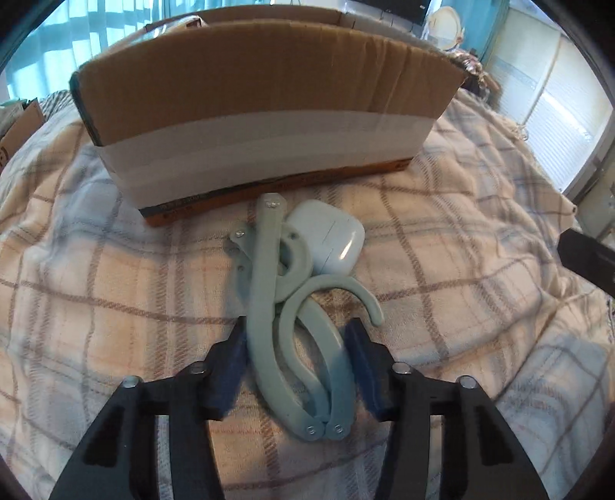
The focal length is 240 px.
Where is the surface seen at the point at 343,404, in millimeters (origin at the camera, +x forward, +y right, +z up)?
(90, 20, -62)

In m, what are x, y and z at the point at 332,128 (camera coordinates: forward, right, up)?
(0.108, 0.018, 0.070)

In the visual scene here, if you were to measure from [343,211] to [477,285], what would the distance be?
0.321 feet

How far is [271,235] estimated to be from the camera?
11.6 cm

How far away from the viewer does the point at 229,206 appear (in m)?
0.142

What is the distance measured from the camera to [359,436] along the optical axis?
8.8 centimetres

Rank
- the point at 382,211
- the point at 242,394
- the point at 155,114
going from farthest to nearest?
the point at 382,211
the point at 242,394
the point at 155,114

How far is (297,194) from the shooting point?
0.150m

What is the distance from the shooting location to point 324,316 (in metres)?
0.108

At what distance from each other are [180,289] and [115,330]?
0.151 feet

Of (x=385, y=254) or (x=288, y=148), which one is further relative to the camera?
(x=385, y=254)

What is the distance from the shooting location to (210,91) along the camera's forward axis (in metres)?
0.069

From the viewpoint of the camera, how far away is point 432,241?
0.135 meters

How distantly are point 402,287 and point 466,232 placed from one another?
79 mm

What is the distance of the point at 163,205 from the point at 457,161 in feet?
0.831

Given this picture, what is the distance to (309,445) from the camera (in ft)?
0.275
